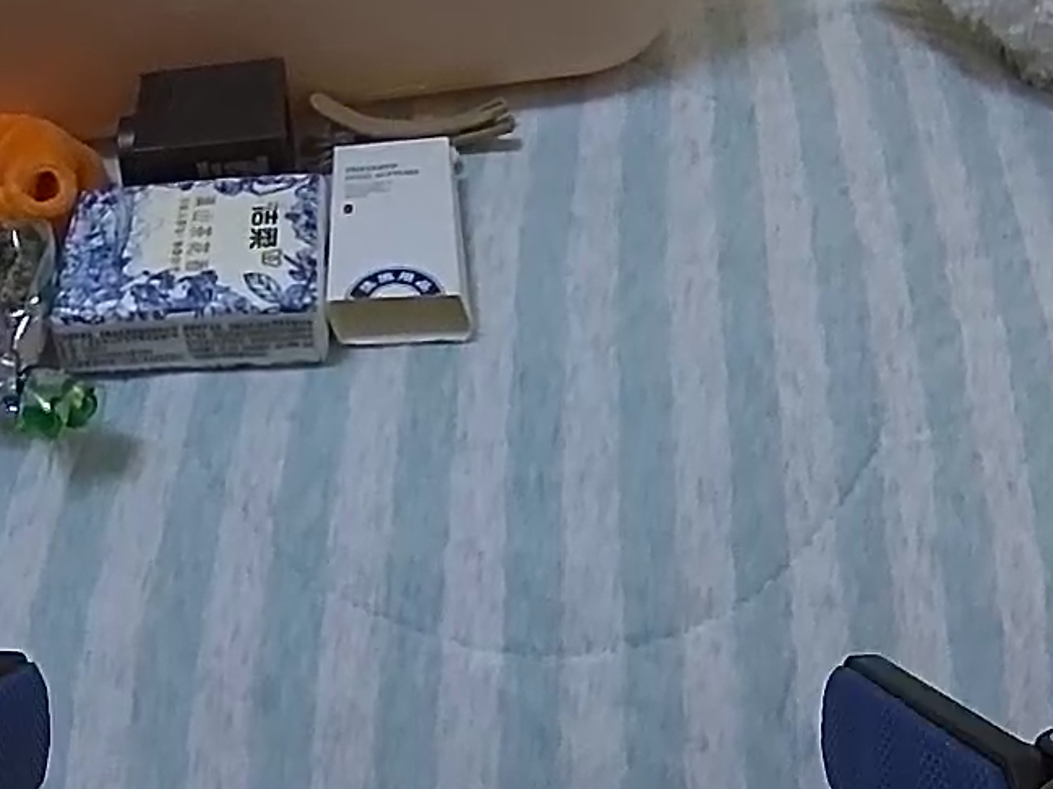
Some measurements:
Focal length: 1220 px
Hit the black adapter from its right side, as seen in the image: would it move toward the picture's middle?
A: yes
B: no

B

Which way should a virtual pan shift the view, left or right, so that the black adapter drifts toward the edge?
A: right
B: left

A

